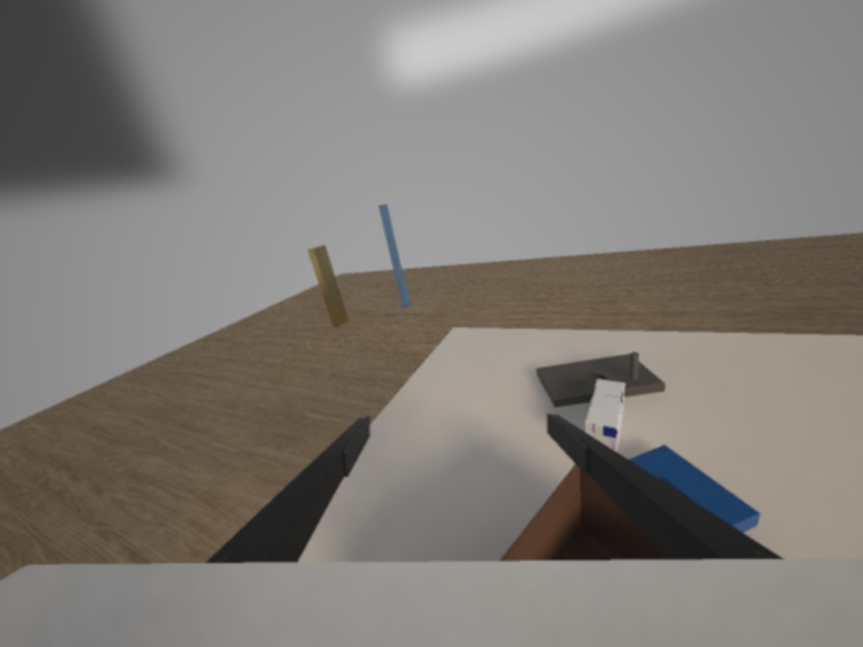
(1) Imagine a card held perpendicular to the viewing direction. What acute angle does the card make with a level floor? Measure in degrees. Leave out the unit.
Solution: 68
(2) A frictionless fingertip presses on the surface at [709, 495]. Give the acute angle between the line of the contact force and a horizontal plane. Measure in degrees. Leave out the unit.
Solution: 90
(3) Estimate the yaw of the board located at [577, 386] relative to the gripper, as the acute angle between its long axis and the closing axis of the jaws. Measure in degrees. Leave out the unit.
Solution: 0
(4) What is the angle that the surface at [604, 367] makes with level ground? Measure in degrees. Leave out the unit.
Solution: 1
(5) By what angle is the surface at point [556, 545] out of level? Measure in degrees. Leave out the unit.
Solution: 90
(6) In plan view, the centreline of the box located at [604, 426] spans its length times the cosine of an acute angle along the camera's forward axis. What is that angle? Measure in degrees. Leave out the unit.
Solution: 37
